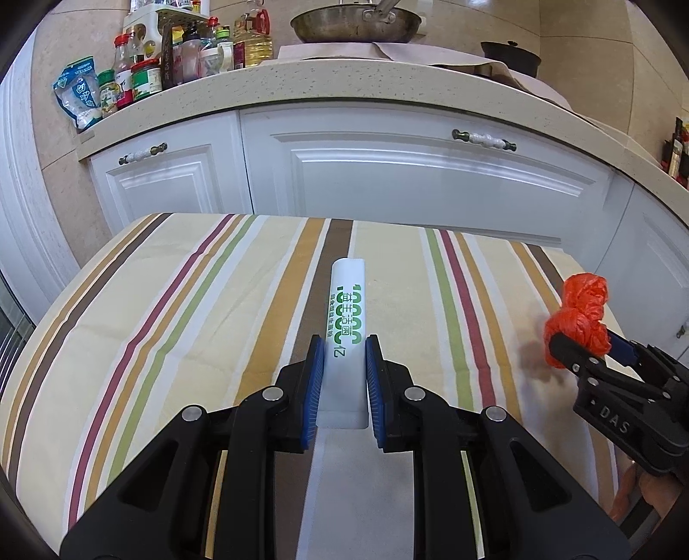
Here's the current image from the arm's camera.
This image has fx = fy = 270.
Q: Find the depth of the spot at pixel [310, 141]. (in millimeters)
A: I'd say 377mm.
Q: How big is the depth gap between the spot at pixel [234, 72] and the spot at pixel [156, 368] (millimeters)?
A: 98mm more distance.
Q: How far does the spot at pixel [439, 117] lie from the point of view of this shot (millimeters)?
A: Approximately 336mm.
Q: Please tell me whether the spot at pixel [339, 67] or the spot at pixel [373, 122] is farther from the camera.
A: The spot at pixel [373, 122], by depth.
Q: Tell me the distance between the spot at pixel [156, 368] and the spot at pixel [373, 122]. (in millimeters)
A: About 411mm.
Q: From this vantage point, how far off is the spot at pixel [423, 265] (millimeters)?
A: About 284mm from the camera.
